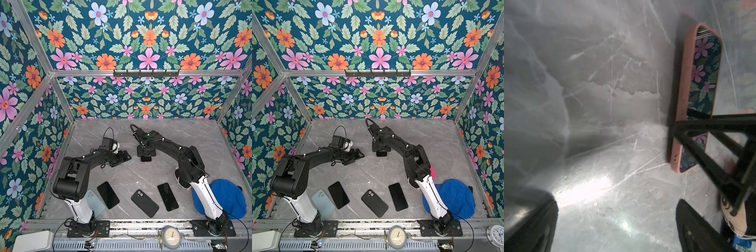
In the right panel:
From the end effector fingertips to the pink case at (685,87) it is 134 mm.
